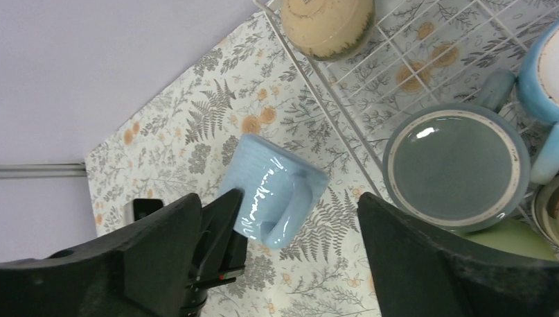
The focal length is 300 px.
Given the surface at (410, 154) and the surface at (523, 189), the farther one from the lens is the surface at (410, 154).
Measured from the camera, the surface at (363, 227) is 0.140 m away.
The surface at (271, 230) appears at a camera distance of 0.252 m.
